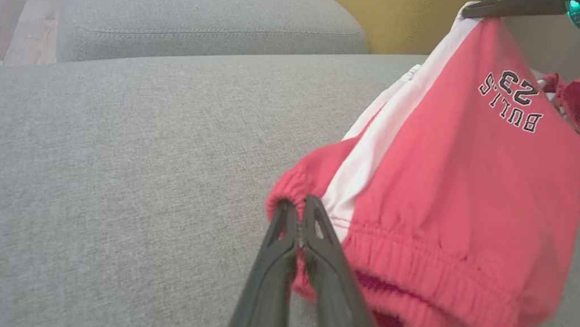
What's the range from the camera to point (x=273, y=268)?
~2.7 inches

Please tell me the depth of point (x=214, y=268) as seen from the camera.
~5.3 inches

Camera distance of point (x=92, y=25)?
~15.4 inches

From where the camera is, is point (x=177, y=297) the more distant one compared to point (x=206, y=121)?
nope

